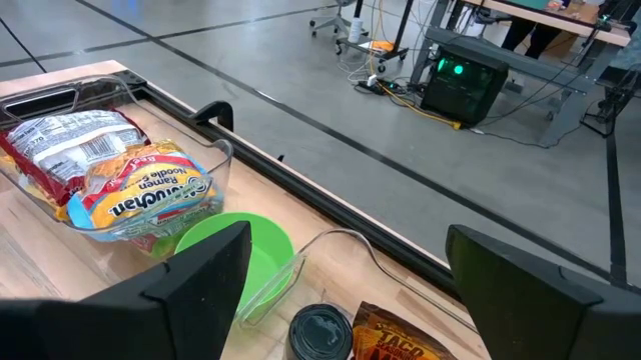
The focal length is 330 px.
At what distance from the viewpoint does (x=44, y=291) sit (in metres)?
0.316

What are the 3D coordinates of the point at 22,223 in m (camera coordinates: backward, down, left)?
(-0.367, 0.049, 0.339)

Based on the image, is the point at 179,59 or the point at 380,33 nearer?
the point at 179,59

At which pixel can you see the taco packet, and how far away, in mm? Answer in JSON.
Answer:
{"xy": [396, 341], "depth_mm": 250}

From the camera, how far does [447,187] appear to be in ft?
6.690

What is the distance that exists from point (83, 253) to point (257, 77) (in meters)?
2.663

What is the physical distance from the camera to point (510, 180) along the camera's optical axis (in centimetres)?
221.9

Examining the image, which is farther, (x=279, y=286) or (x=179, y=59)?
(x=179, y=59)

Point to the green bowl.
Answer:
(255, 251)

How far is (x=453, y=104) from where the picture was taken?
268.5 cm

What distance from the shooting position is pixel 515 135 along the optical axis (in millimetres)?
2747

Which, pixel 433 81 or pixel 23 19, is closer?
pixel 433 81

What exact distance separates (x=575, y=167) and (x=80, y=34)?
14.667 feet

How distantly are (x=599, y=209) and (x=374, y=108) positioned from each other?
1.705 m

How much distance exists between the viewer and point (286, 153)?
2041 millimetres

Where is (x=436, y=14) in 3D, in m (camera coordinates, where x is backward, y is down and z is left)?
(-2.646, -1.364, -0.946)

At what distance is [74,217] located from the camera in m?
0.300

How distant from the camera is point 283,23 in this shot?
4.037m

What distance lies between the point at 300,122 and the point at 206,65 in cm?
117.0
